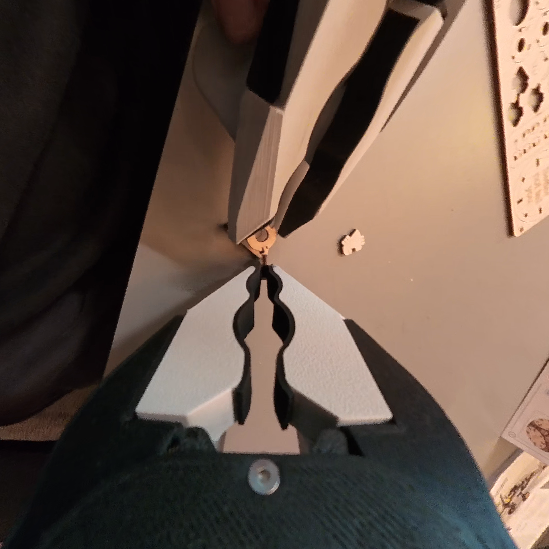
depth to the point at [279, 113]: 3.1 in.
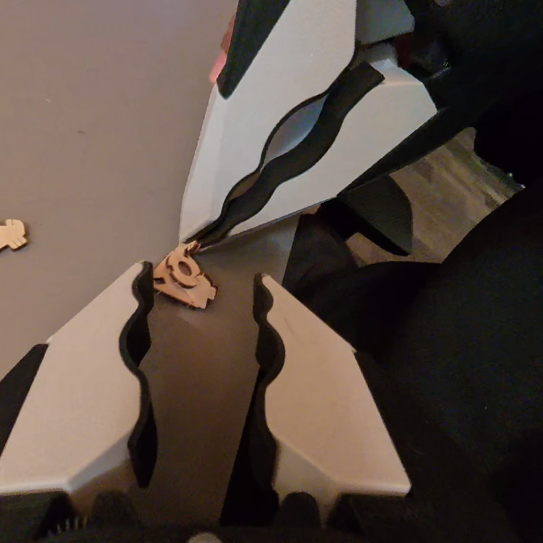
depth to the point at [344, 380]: 3.4 in.
